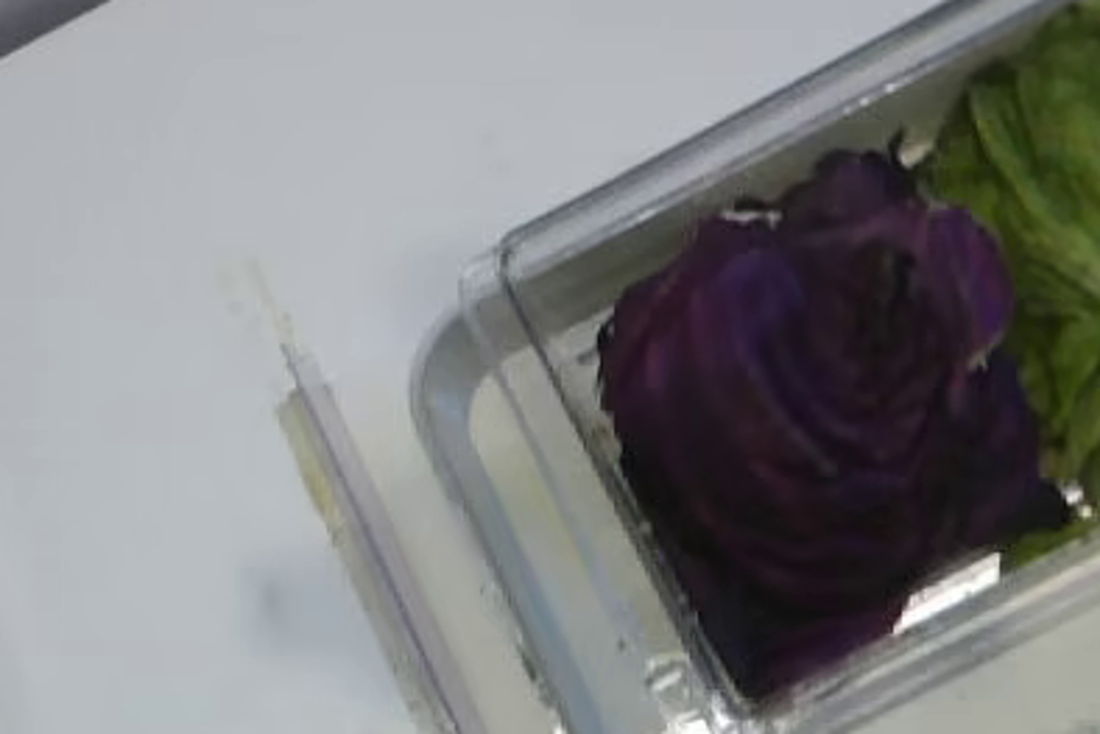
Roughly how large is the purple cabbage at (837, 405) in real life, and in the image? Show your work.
Physical size ≈ 9.9 cm
Edges: (643, 507), (1009, 316)
Apparent size = √((1009 - 643)² + (507 - 316)²) = 413 px
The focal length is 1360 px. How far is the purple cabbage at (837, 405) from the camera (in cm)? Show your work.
Distance = focal length · physical size / apparent size = 1360 · 9.9 / 413 = 32.6 cm
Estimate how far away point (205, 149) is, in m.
0.421
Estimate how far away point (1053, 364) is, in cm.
33.8
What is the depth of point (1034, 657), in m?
0.340
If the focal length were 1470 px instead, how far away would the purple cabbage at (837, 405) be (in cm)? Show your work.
Distance = focal length · physical size / apparent size = 1470 · 9.9 / 413 = 35.2 cm
